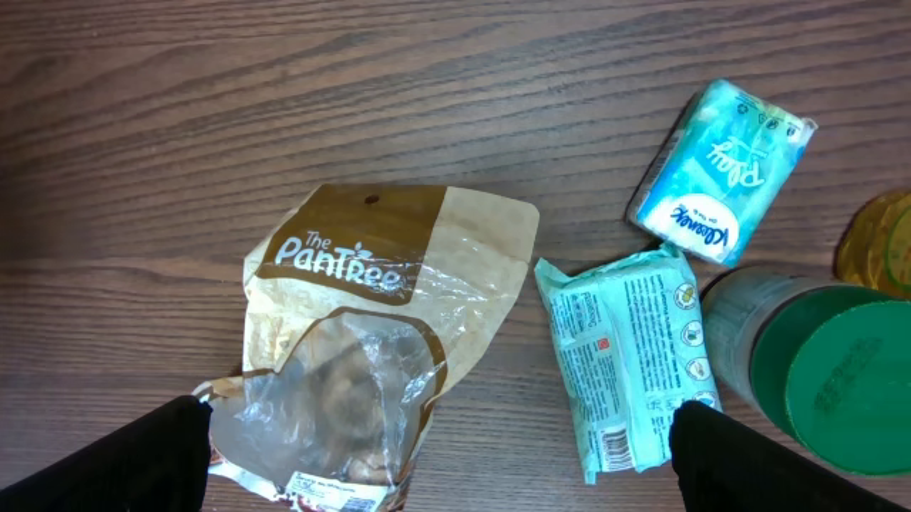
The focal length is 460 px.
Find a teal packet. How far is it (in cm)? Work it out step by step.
Pixel: (621, 307)
Opposite edges: (563, 372), (703, 338)
Apparent size = √((703 − 563)² + (372 − 338)²) = 144 px
Physical size ≈ 6.8 cm
Distance from the camera = focal length × physical size ÷ apparent size = 460 × 6.8 ÷ 144 = 21.7 cm
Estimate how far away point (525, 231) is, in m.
0.206
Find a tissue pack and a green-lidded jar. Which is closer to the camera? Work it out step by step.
Tissue pack: at (732, 151), depth ≈ 20.9 cm
Green-lidded jar: at (807, 336), depth ≈ 16.3 cm
Compare the depths: 16.3 < 20.9
Answer: green-lidded jar
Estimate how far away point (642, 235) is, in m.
0.244
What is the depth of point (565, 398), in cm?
25.9
